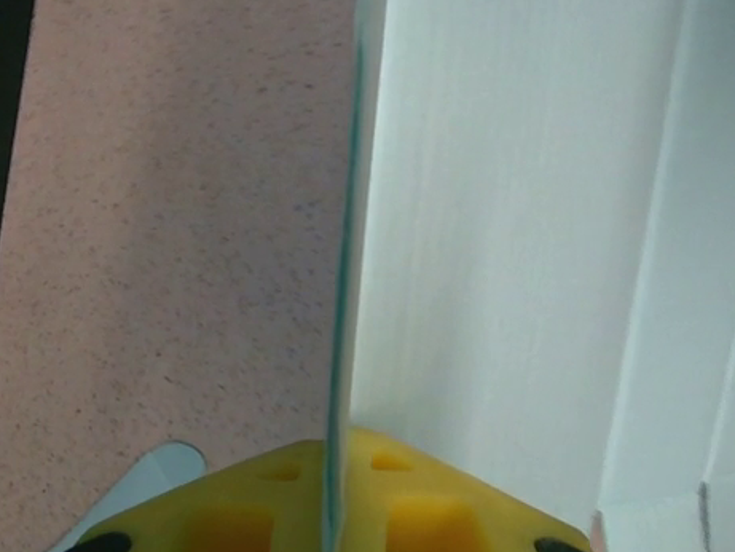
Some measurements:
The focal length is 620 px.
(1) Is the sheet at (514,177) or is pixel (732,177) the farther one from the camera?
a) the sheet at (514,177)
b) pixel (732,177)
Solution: b
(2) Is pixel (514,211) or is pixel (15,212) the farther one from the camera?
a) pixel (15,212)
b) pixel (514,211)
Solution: a
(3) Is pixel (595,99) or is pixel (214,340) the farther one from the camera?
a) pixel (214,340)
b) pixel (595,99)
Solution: a
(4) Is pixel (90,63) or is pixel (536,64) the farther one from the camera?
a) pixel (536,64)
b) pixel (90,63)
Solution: b
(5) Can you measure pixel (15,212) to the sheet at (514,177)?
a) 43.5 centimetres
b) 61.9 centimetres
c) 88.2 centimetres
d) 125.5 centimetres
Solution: a
